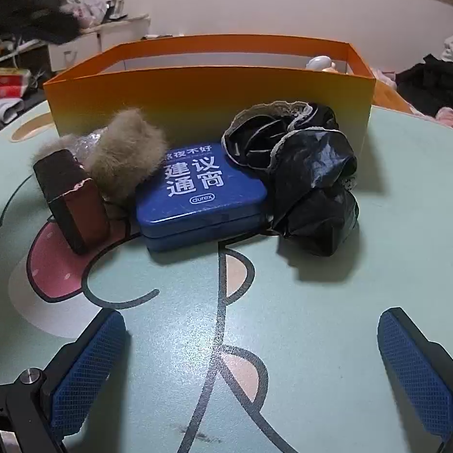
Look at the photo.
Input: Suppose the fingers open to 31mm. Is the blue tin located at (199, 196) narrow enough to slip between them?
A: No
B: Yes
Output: A
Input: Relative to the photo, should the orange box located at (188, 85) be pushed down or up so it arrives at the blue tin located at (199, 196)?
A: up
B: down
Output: B
